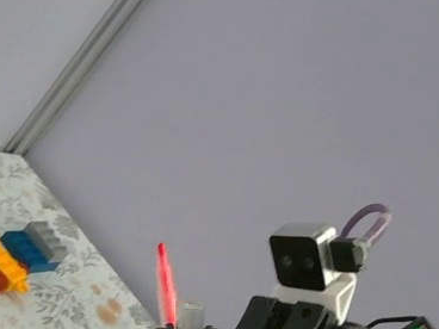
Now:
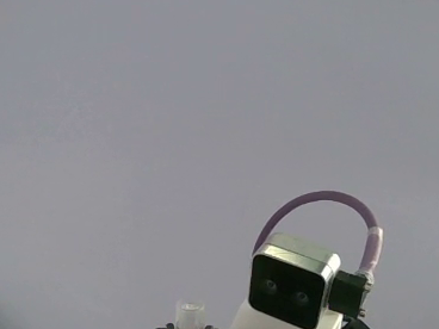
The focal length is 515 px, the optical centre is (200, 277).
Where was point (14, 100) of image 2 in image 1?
[177, 104]
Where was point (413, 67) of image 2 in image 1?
out of view
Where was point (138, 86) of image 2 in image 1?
[293, 84]
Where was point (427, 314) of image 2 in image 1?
out of view
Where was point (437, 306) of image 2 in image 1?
out of view
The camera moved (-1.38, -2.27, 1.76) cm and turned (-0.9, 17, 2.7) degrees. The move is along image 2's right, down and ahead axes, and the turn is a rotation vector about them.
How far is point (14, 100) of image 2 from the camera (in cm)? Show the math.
Match in image 1: (177, 104)
Lens distortion: small
With the camera's turn undone = (177, 104) rotated by (0.9, -17, -2.7) degrees = (7, 89)
Disparity in y = 89 − 100 = -11 px
Pixels from centre = 89 − 277 = -188 px
Depth = (focal length × move down − pixels from centre × move ahead) ÷ disparity = (515 × (-2.27) − (-188) × 1.76) ÷ (-11) = (-1169.05 − (-330.88)) ÷ (-11) = -838.17 ÷ (-11) = 76.2 cm
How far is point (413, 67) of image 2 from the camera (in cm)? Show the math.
Match in image 1: out of view, so can't triangulate
Estimated depth ≈ 71.7 cm
